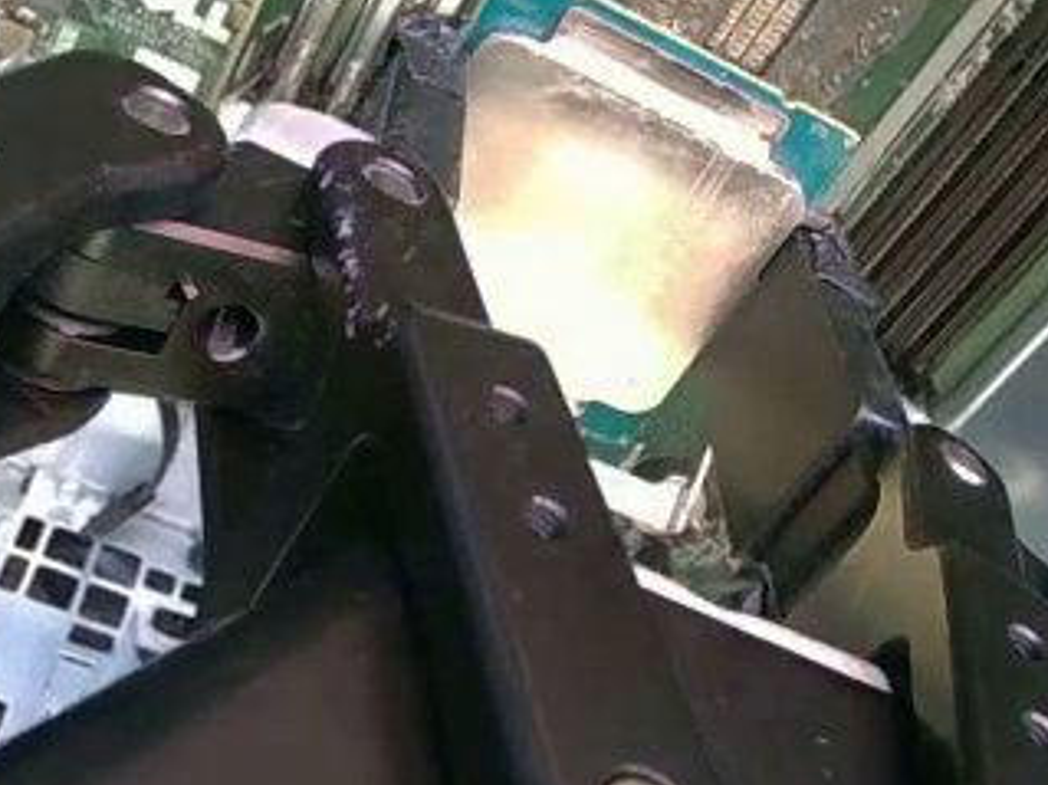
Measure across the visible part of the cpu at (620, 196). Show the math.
Real size ≈ 4.1 cm
Edge pixels: (465, 80), (744, 289)
Size in pixels = √((744 - 465)² + (289 - 80)²) = 349 px
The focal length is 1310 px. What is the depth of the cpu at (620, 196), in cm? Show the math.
Distance from the camera = focal length × real size / size in pixels = 1310 × 4.1 / 349 = 15.4 cm
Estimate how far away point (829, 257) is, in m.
0.148
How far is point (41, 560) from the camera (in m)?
0.325
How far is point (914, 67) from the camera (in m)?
0.250
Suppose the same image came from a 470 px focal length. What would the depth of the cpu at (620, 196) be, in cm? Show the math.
Distance from the camera = focal length × real size / size in pixels = 470 × 4.1 / 349 = 5.5 cm
